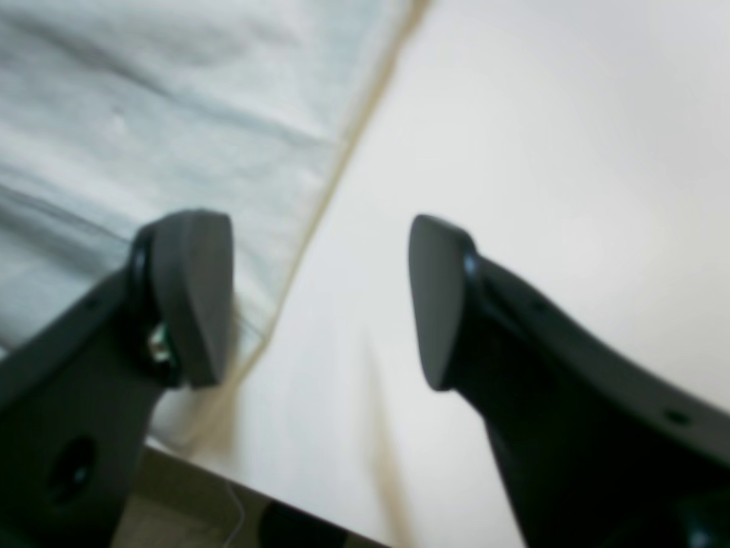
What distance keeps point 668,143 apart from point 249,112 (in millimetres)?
220

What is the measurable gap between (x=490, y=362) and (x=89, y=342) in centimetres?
7.2

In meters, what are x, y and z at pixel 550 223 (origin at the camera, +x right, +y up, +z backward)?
(0.090, 0.025, -0.217)

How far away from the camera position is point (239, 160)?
0.155m

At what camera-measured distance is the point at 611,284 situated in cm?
23.8

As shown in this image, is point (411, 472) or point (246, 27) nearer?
point (246, 27)

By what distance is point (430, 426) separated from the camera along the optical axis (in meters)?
0.206

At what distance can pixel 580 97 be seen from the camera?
212 mm

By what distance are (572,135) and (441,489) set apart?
0.185 metres

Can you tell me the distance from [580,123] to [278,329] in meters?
0.175

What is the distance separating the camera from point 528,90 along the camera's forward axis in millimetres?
200

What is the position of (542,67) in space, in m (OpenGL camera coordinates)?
(0.081, 0.095, -0.201)

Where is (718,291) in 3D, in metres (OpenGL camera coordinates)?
(0.209, -0.011, -0.271)

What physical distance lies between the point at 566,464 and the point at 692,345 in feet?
0.853

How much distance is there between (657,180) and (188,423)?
262 millimetres

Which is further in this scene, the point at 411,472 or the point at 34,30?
the point at 411,472

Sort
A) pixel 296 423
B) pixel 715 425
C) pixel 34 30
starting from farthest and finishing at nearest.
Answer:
pixel 296 423 → pixel 34 30 → pixel 715 425

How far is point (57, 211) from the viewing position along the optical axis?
0.133 meters

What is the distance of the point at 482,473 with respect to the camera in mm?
221

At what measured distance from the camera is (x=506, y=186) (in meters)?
0.204

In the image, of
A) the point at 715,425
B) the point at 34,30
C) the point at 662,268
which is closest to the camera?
the point at 715,425

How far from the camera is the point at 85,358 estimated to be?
0.063 metres

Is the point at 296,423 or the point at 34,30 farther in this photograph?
the point at 296,423
